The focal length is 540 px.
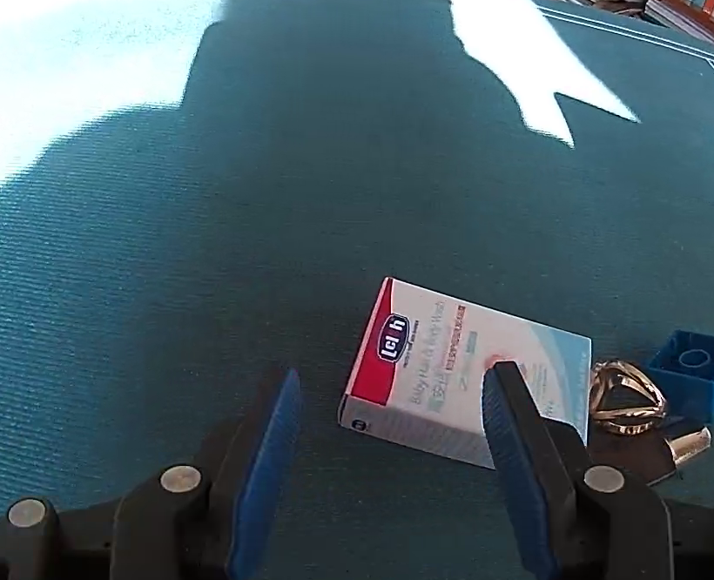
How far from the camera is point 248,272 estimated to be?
0.636 feet

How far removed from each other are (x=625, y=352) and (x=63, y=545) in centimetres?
19.8

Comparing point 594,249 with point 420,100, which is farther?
point 420,100

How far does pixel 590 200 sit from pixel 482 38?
0.166 metres

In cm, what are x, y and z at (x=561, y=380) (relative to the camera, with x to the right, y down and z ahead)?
(6.3, 2.9, 15.7)

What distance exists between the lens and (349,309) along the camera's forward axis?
0.190 metres

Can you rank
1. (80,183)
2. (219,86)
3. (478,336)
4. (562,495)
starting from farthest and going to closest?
(219,86) → (80,183) → (478,336) → (562,495)

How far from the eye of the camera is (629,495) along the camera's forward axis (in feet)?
0.230

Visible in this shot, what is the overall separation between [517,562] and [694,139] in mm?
314

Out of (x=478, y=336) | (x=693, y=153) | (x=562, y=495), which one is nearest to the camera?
(x=562, y=495)

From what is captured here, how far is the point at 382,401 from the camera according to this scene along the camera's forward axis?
0.481ft

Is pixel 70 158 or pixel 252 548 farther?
pixel 70 158

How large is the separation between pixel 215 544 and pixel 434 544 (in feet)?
0.312

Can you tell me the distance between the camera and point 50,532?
0.218 feet

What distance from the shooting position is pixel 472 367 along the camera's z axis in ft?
0.511

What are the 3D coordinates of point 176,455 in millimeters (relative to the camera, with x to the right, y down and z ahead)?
(-54, 50, 150)

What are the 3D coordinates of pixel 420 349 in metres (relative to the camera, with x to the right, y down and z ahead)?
(0.019, 0.018, 0.157)

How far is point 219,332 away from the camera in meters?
0.178

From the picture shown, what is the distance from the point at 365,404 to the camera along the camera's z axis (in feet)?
0.487

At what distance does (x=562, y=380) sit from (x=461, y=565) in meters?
0.065

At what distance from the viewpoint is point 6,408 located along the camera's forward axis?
0.146m

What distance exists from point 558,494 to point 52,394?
0.498ft
